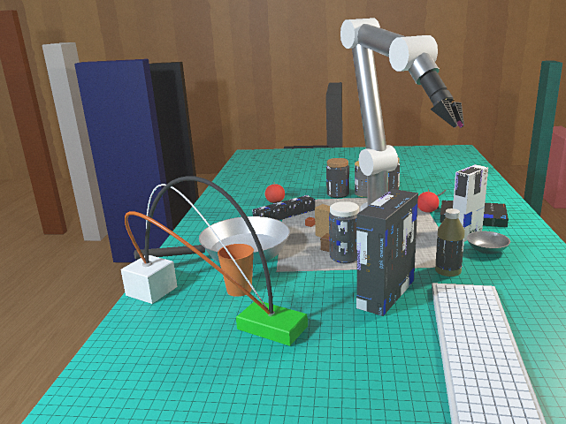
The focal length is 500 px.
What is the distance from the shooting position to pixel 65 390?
2.807ft

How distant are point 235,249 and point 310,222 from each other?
14.25 inches

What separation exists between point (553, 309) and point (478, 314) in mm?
163

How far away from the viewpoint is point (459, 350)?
87.5 cm

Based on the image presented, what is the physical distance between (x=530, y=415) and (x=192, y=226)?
1.032 metres

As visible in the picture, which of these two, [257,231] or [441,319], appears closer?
[441,319]

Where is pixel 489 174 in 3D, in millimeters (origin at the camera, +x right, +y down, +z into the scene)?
(747, -136, 1817)

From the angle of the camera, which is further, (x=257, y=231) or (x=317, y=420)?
(x=257, y=231)

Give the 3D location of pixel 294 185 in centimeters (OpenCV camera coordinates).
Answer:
(4.3, -9.8, 182.1)

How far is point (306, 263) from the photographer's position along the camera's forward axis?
124.2cm

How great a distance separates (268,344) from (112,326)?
0.333 metres

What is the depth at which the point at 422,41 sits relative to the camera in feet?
3.756

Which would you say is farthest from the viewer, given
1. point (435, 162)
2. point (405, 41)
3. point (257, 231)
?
point (435, 162)

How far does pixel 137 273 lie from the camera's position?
1.094 meters

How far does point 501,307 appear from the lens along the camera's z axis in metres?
0.995

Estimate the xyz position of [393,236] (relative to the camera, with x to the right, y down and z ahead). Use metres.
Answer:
(0.218, 0.048, 0.985)

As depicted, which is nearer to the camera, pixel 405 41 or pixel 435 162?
pixel 405 41

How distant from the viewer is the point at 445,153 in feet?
6.919

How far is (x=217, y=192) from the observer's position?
179.3cm

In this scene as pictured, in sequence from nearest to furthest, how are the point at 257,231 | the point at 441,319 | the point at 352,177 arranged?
the point at 441,319 → the point at 257,231 → the point at 352,177

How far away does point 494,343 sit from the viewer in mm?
888

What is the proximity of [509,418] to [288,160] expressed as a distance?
5.024 feet

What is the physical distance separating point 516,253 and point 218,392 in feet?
2.681
